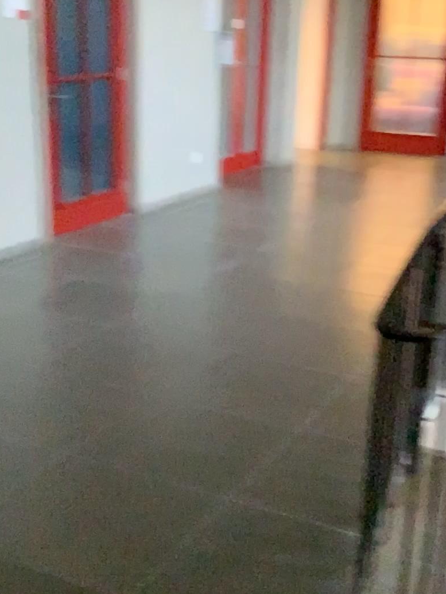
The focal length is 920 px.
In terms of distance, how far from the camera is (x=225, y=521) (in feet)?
9.98

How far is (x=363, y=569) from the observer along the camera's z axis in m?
2.72

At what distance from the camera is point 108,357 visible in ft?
14.5

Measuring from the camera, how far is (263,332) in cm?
484

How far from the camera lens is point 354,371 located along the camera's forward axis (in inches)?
172

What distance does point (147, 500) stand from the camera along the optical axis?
10.4 ft

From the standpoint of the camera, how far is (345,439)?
11.9ft

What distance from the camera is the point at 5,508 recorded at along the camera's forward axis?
10.0 ft
